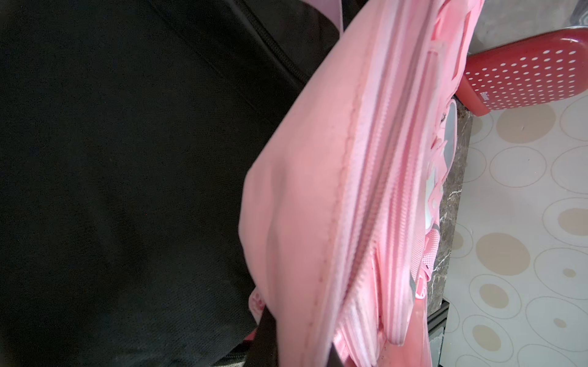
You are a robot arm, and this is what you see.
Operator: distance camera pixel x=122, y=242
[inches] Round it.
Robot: 4 inches
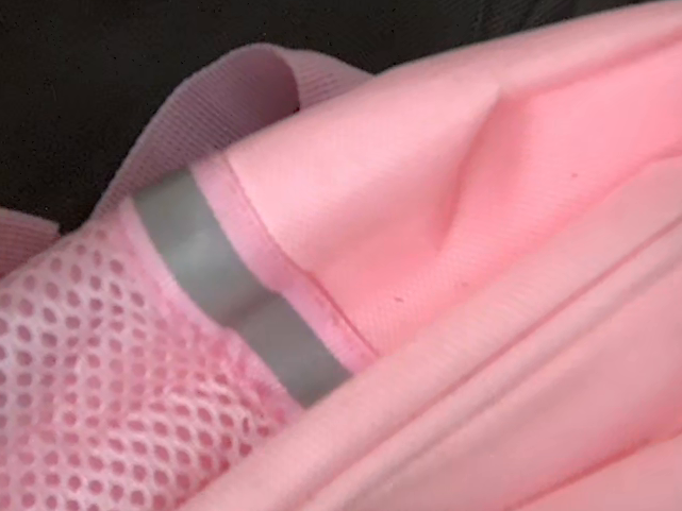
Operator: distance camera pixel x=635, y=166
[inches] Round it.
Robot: 4 inches
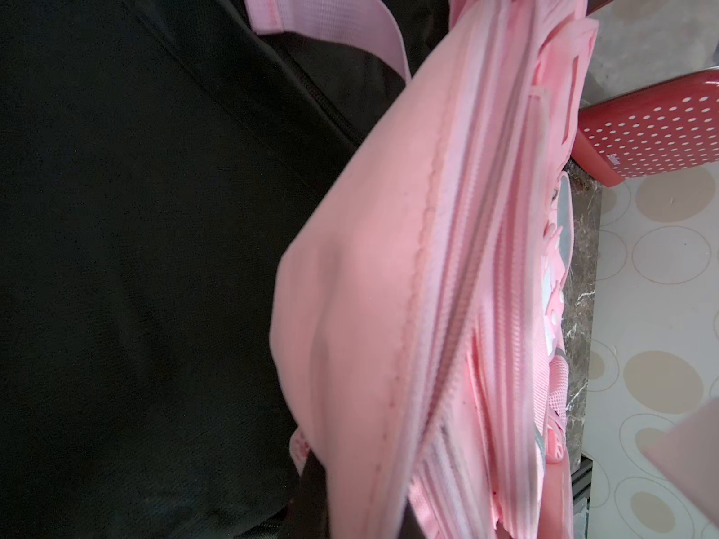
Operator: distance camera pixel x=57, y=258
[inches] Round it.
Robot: 4 inches
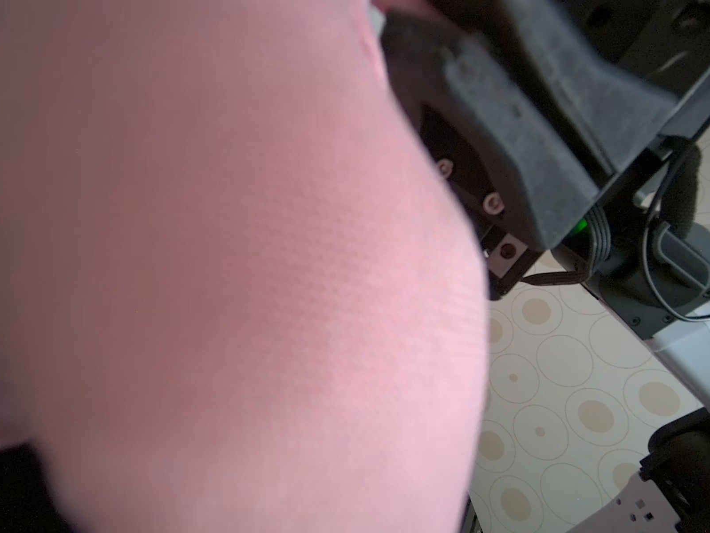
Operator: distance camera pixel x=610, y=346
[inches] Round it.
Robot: 26 inches
